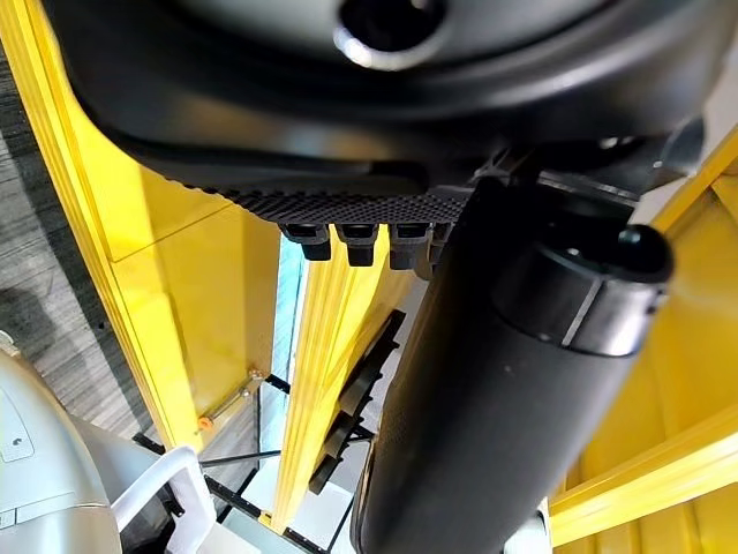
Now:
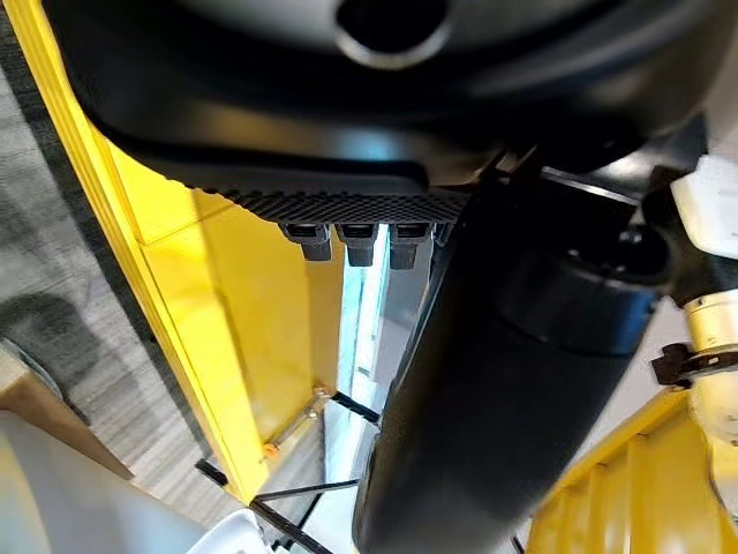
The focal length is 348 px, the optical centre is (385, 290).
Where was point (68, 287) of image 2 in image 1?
[34, 283]
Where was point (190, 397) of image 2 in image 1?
[138, 375]
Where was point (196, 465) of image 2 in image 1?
[134, 438]
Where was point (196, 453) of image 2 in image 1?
[134, 426]
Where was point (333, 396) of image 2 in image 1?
[267, 378]
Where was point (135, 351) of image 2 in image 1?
[85, 335]
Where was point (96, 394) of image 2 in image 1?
[49, 371]
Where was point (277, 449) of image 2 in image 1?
[212, 422]
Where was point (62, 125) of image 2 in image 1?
[59, 180]
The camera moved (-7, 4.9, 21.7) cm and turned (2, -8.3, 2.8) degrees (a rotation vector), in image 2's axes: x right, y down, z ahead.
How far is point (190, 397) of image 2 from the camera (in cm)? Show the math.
Same point in image 1: (138, 375)
Lens distortion: small
Without the rotation = (138, 375) rotated by (-2, 8.3, -2.8) degrees = (210, 390)
Shift in x = 210 − 190 = 20 px
Pixels from centre = 210 − 385 = -175 px
Depth = (focal length × move right − pixels from centre × move ahead) / shift = (348 × (-7) − (-175) × 21.7) / 20 = (-2436 − (-3797.5)) / 20 = 1361.5 / 20 = 68.1 cm
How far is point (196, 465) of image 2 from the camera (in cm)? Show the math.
Same point in image 1: (134, 438)
Lens distortion: small
Without the rotation = (134, 438) rotated by (-2, 8.3, -2.8) degrees = (208, 449)
Shift in y = 449 − 465 = -16 px
Pixels from centre = 449 − 290 = 159 px
Depth = (focal length × move down − pixels from centre × move ahead) / shift = (348 × 4.9 − 159 × 21.7) / (-16) = (1705.2 − 3450.3) / (-16) = -1745.1 / (-16) = 109.1 cm
